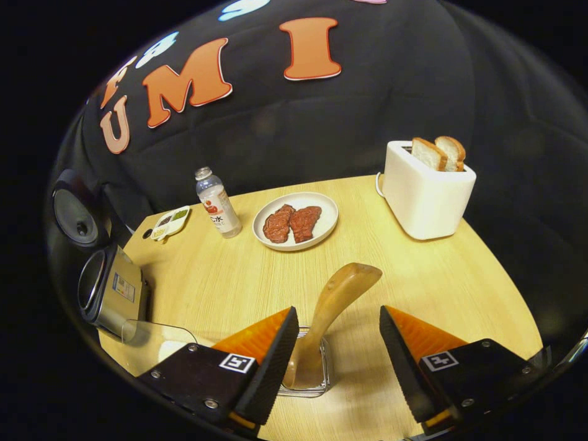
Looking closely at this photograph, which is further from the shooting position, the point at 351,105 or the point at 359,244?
the point at 351,105

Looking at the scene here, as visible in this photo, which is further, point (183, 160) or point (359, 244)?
point (183, 160)

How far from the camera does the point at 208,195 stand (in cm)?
39.7

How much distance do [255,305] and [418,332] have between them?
27.3 centimetres

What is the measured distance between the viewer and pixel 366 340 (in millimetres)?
209

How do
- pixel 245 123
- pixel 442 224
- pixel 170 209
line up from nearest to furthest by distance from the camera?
pixel 442 224 < pixel 245 123 < pixel 170 209

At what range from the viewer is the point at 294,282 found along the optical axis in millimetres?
325

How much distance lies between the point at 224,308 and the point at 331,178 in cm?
51.0

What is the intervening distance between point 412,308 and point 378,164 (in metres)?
0.495

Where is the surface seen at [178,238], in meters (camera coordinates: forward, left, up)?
(0.535, 0.358, -0.058)

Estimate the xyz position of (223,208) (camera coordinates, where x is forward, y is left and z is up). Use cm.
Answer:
(42.8, 16.0, 3.0)

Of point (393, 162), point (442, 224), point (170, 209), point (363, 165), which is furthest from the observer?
point (170, 209)

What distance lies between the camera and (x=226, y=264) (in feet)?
1.312

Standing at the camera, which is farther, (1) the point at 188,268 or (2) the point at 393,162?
(1) the point at 188,268

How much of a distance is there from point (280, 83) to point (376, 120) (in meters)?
0.296

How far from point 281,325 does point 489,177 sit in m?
0.755

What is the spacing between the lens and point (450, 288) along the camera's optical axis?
22.5cm

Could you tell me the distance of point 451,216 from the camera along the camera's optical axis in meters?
0.270

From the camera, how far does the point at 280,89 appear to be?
42.8cm

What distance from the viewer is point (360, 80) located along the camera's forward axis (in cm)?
38.5

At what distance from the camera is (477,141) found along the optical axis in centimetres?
39.8

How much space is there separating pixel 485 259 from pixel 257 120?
673 mm

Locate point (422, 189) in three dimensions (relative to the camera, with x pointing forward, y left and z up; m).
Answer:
(0.263, -0.200, 0.058)
